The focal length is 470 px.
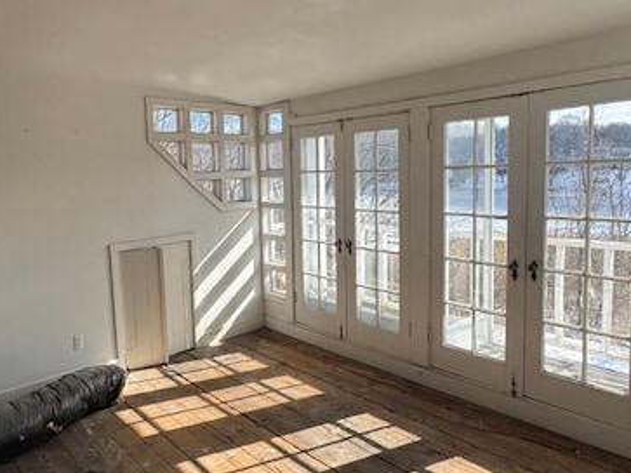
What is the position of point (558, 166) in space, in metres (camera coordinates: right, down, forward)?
(1.43, -0.44, 3.08)

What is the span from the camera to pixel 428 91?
141 inches

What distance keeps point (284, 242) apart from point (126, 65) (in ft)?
7.80

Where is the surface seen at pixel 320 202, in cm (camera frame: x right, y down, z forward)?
(1, -33, 448)

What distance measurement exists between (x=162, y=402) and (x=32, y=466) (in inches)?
38.8

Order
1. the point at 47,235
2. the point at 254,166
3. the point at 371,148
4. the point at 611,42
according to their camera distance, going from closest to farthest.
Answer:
the point at 611,42 < the point at 47,235 < the point at 371,148 < the point at 254,166

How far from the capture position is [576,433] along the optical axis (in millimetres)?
3227

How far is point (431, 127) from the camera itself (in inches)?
141

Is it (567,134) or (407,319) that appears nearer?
(567,134)

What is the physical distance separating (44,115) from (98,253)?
3.84 feet

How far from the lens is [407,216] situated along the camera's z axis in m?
3.81

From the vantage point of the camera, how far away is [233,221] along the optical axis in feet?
15.5

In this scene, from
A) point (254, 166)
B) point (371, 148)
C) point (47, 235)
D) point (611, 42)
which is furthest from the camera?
point (254, 166)

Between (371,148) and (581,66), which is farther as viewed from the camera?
(371,148)

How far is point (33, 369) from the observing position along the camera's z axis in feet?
11.0

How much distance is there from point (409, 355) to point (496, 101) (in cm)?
202

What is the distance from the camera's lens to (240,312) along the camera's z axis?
4938mm

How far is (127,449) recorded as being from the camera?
2875 mm

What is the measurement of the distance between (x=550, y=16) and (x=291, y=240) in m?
2.88

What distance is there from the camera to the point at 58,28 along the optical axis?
2427mm

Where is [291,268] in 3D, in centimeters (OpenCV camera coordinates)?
(-29, 32, 482)

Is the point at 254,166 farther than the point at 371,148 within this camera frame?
Yes

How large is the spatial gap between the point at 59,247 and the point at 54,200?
1.23 ft
